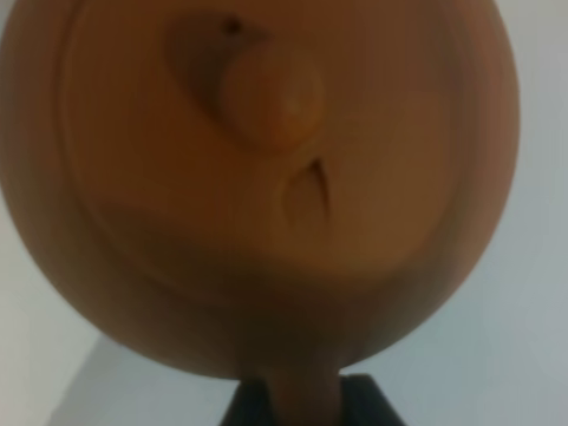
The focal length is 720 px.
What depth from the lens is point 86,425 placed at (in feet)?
1.323

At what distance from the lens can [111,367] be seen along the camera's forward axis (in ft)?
1.286

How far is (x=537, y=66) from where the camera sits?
1.142 ft

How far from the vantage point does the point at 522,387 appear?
41.2 centimetres

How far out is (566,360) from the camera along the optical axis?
40.5 cm

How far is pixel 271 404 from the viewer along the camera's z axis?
0.342 ft

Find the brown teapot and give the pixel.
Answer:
(255, 153)

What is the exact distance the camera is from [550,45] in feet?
1.139
